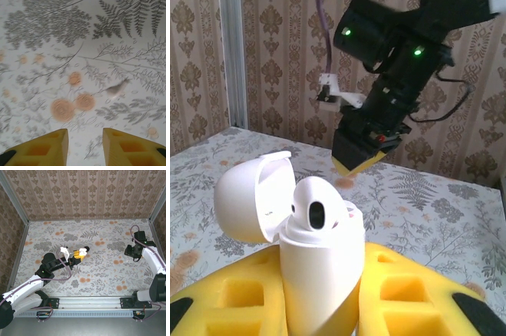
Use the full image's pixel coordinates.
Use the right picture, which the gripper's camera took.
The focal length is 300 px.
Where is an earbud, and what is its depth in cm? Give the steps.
Location: (317, 209)
Endpoints: (297, 182), (333, 227)
Size in pixels = sqrt((333 - 297)^2 + (227 - 182)^2) = 58 px
Physical size: about 1.3 cm
Depth = focal length * physical size / size in pixels = 300 * 1.3 / 58 = 6.7 cm
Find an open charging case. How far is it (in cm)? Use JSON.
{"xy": [317, 263], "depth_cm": 6.4}
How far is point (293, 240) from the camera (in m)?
0.066
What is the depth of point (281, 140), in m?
0.803
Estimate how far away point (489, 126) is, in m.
0.648
